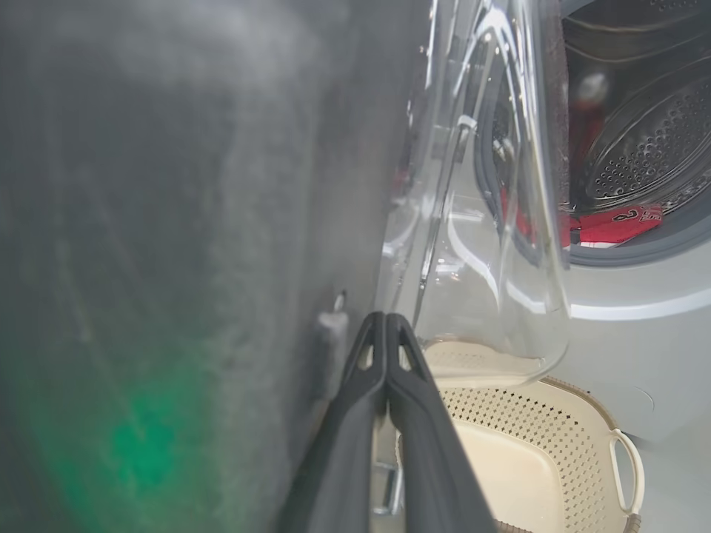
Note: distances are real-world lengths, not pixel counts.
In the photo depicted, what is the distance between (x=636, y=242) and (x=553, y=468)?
1.075ft

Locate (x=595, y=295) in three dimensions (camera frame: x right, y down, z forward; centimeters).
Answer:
(31.1, 3.7, 44.2)

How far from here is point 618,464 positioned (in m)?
0.41

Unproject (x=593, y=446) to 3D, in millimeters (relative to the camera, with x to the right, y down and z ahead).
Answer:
(308, 233, 431)

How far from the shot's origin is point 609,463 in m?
0.40

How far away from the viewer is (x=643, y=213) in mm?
406

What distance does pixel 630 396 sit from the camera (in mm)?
481

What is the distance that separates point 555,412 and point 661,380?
5.76 inches

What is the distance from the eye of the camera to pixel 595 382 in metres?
0.50

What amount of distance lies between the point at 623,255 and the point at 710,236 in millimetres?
85

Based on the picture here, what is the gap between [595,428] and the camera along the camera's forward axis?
1.430 feet

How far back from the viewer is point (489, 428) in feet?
1.71

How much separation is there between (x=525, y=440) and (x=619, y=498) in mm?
151

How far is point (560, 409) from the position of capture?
1.554ft

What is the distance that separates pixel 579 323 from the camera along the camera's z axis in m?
0.46

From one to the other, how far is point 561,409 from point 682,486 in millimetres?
280

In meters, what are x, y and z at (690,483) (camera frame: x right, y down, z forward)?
(0.543, 0.352, 0.511)
